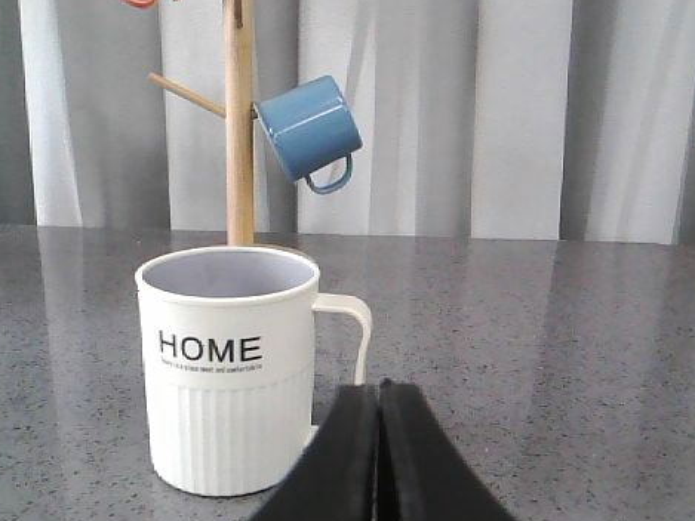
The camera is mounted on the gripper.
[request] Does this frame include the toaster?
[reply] No
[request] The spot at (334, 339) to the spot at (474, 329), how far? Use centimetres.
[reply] About 10.8 centimeters.
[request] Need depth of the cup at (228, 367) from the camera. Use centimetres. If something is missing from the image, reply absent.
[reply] The cup at (228, 367) sits about 31.3 centimeters away.
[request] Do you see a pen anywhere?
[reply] No
